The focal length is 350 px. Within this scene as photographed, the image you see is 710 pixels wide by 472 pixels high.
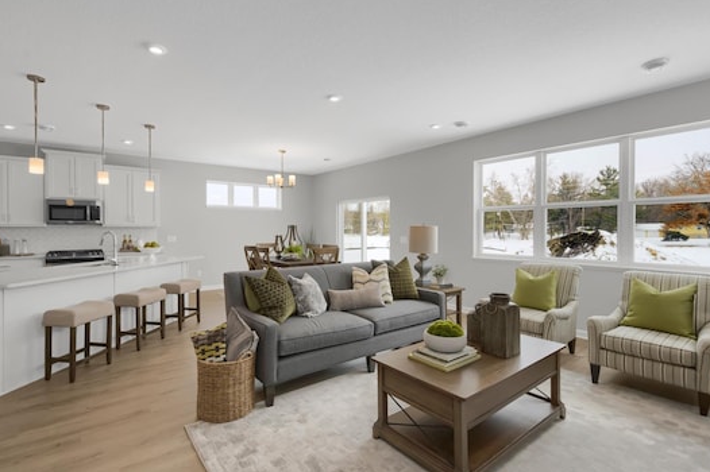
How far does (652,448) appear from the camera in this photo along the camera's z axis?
218 centimetres

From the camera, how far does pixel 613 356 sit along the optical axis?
2.99 metres

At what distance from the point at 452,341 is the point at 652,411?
1665mm

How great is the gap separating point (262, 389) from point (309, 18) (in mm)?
2802

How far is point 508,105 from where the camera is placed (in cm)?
411

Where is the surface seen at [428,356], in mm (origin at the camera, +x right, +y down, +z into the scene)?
(441, 741, 2187)

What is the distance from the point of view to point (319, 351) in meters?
2.79

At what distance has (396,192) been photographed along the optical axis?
6.66 m

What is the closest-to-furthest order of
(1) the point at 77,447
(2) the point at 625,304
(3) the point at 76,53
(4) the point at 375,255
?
(1) the point at 77,447 → (3) the point at 76,53 → (2) the point at 625,304 → (4) the point at 375,255

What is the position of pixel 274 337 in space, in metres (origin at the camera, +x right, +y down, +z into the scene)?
(-0.59, 0.74, 2.53)

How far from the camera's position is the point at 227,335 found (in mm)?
2750

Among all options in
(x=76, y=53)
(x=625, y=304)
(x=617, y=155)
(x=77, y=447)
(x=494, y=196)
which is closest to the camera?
(x=77, y=447)

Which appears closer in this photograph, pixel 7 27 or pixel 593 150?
pixel 7 27

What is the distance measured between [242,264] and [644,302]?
679 cm

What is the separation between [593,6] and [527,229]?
3.11 m

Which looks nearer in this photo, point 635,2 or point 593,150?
point 635,2

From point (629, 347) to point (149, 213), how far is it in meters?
6.89

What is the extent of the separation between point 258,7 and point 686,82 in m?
4.05

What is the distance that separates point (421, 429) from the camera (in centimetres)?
218

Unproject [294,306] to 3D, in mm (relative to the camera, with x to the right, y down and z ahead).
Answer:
(-538, 623, 3058)

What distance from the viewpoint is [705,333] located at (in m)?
2.77

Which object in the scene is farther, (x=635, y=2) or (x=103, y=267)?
(x=103, y=267)

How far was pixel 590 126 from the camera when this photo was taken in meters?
4.26
